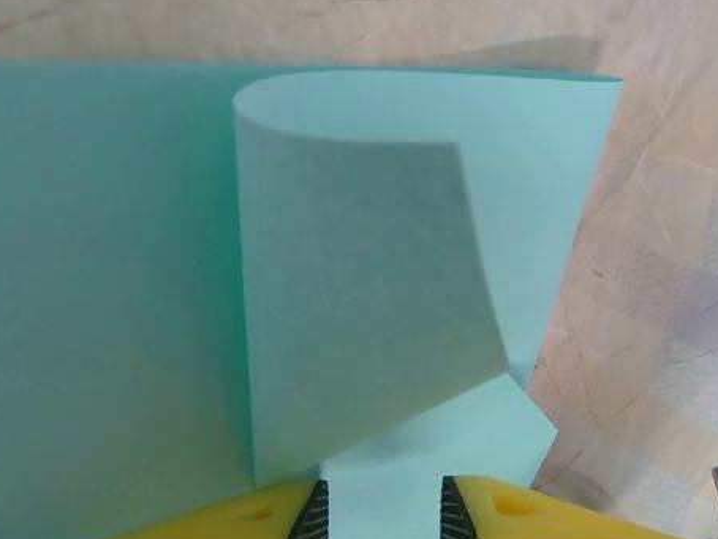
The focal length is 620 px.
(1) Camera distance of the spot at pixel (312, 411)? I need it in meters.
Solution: 0.083 meters
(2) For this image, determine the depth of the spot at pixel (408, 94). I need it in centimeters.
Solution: 6.8 centimeters
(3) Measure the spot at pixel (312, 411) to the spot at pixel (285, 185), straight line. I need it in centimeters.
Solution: 3.3 centimeters
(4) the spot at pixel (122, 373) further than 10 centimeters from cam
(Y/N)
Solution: N
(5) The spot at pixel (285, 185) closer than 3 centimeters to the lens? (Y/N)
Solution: N
